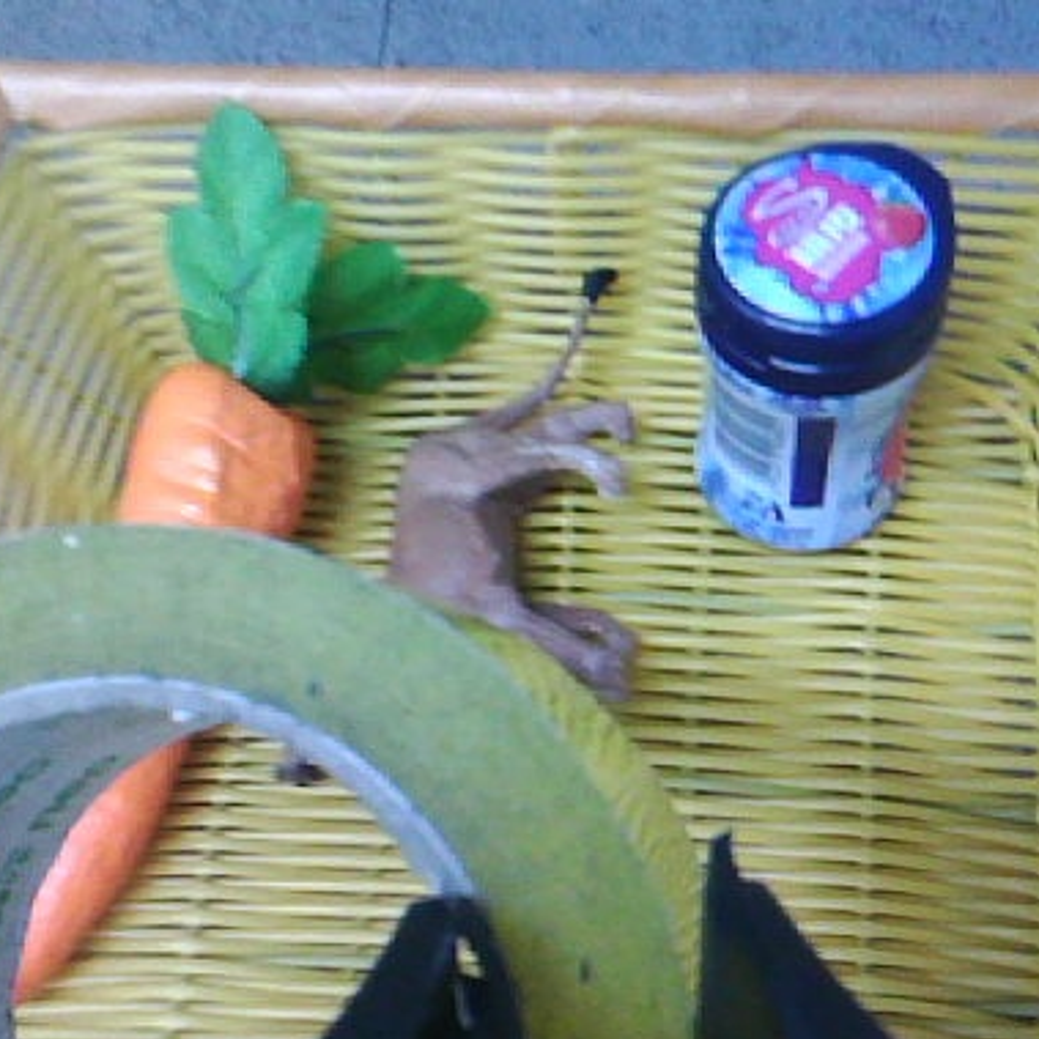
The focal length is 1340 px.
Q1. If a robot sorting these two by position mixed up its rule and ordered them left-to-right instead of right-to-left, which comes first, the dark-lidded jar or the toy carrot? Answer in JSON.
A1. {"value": "the toy carrot"}

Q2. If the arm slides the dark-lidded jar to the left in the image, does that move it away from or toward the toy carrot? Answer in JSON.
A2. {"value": "toward"}

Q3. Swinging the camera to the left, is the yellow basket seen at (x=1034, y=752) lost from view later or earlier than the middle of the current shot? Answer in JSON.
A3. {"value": "earlier"}

